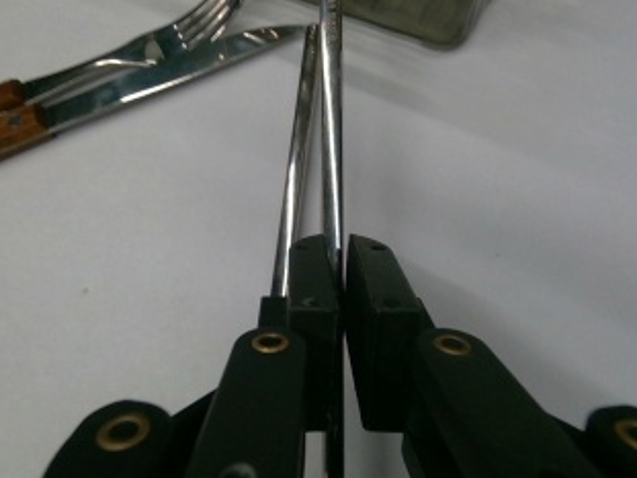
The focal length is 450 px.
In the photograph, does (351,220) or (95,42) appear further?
(95,42)

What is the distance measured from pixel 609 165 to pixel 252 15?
14.5 cm

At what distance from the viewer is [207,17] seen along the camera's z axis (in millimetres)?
184

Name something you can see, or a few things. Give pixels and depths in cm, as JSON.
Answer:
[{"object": "counter", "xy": [574, 197], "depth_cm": 14.2}]

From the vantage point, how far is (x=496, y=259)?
0.135 meters

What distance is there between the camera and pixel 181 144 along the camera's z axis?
160 mm

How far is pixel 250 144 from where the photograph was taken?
0.158 meters

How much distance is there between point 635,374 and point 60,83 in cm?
21.7

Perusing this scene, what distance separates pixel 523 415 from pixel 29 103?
0.194 meters

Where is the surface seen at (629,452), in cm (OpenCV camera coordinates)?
(3.6, 2.5, 5.3)

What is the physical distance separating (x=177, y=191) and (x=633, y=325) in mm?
142

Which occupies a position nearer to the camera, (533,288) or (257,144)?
(533,288)

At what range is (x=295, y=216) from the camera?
14.6cm

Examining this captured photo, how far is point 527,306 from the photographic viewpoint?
129 mm

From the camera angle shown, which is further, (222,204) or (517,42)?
(517,42)

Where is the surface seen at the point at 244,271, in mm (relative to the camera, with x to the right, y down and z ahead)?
(-23, 10, 138)

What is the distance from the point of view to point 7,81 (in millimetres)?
166

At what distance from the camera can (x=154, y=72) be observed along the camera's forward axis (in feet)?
0.561
